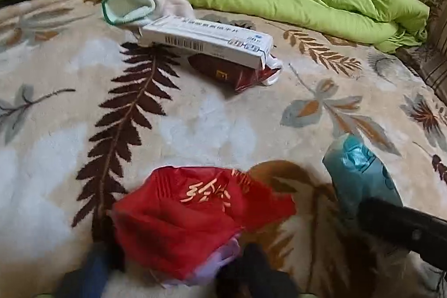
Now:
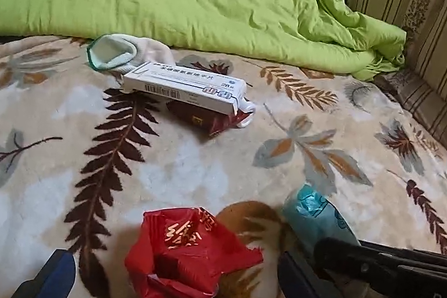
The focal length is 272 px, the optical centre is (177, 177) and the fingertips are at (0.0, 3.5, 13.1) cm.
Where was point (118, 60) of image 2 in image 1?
[135, 13]
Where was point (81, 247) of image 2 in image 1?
[94, 207]
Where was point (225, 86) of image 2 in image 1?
[251, 40]
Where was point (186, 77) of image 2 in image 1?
[209, 30]
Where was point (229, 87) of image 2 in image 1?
[256, 40]
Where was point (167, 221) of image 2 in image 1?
[188, 180]
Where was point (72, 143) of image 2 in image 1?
[86, 96]
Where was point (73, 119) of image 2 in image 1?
[87, 72]
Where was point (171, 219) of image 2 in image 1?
[193, 178]
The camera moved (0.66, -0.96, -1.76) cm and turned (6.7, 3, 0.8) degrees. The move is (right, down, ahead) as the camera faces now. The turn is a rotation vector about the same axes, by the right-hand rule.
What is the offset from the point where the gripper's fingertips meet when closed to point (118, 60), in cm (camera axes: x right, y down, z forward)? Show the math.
Match in image 1: (135, 13)
Lens distortion: too large to triangulate
Estimated depth: about 27.5 cm
Right of the camera: about -6.5 cm
Down from the camera: about -12.9 cm
Offset = (right, down, depth) - fingertips = (-6.5, -12.9, 27.5) - (0.0, 3.5, 13.1) = (-6.5, -16.4, 14.4) cm
Between the fingers? no
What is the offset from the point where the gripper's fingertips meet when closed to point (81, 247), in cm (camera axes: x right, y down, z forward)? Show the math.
Match in image 1: (94, 207)
Lens distortion: small
Without the rotation = (94, 207) rotated by (-6.7, -3, -0.8) degrees = (77, 242)
Disparity in y = 242 - 247 = -5 px, too small to triangulate
Estimated depth: about 14.7 cm
Right of the camera: about -5.6 cm
Down from the camera: about 4.1 cm
Offset = (right, down, depth) - fingertips = (-5.6, 4.1, 14.7) - (0.0, 3.5, 13.1) = (-5.6, 0.6, 1.6) cm
Between the fingers? no
